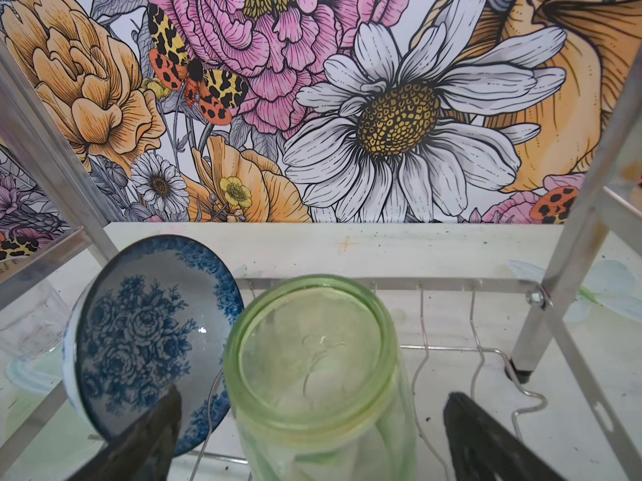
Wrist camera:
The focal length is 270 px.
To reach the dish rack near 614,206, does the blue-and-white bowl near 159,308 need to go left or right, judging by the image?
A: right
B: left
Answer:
A
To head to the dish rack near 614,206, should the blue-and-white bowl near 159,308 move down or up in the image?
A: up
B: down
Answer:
A
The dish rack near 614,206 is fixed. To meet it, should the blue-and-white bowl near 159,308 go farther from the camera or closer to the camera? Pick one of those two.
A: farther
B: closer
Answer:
B
